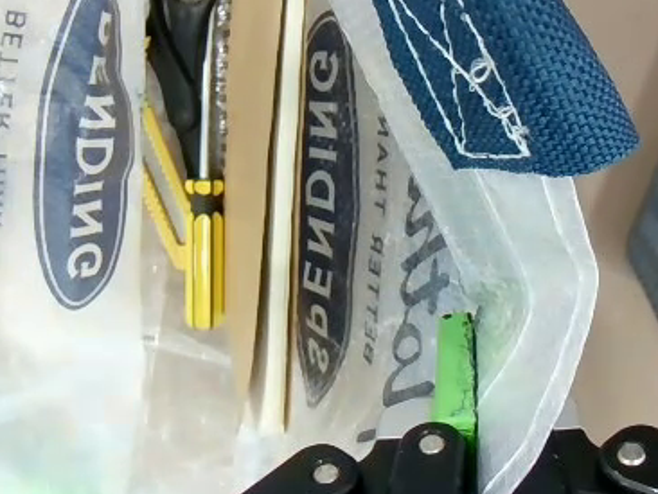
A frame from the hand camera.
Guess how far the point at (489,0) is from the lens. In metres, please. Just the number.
0.098
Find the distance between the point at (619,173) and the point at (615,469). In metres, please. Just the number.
0.254
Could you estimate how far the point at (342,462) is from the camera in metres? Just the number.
0.103
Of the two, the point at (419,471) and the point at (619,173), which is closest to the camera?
point at (419,471)
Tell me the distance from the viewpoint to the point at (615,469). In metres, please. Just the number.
0.092
